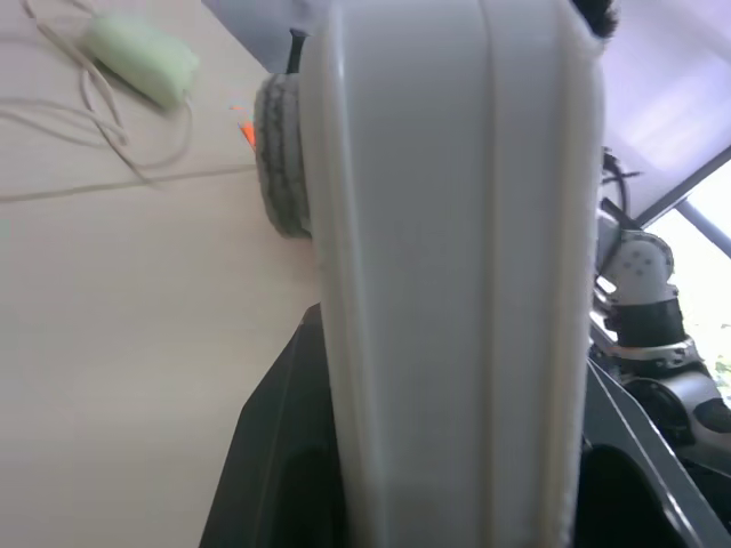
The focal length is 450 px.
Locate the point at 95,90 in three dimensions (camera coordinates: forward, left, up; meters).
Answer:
(0.347, 0.211, 0.145)

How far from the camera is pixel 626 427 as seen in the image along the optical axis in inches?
2.56

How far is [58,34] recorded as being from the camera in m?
0.353

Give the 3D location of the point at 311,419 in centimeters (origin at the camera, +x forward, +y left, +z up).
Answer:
(6.2, 0.7, -2.0)

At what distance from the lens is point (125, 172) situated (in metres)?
0.313

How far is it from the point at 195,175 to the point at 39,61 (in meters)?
0.133

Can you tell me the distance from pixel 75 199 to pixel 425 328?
29.1cm

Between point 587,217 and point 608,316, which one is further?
point 608,316

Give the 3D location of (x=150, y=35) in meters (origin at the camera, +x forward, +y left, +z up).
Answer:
(0.399, 0.194, 0.216)

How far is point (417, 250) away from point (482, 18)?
0.031 meters

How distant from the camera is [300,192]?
0.063m

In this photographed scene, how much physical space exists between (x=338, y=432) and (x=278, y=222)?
31 mm

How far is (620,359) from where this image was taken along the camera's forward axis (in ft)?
1.339

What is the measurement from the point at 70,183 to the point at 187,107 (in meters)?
0.162

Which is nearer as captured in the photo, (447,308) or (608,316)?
(447,308)

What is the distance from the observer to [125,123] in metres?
0.344

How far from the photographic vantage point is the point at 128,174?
1.032 feet

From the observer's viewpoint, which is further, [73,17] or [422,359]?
[73,17]

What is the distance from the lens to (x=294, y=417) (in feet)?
0.204

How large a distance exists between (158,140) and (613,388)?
1.222 ft

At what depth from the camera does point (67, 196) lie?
0.272m
